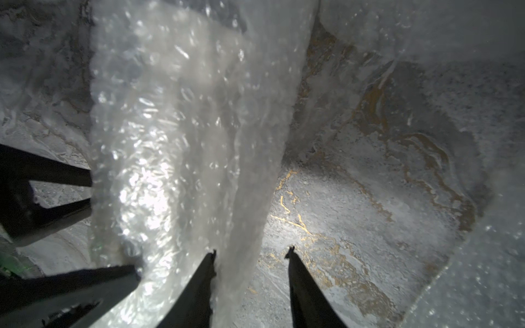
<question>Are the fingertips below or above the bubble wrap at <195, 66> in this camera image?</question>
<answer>below</answer>
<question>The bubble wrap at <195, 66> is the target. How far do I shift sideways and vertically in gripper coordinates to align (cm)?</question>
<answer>left: 2.4 cm, then up: 8.7 cm</answer>
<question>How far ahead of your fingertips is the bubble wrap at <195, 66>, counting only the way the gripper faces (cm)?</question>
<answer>1.9 cm</answer>
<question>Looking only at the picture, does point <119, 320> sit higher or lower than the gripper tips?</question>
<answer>lower</answer>
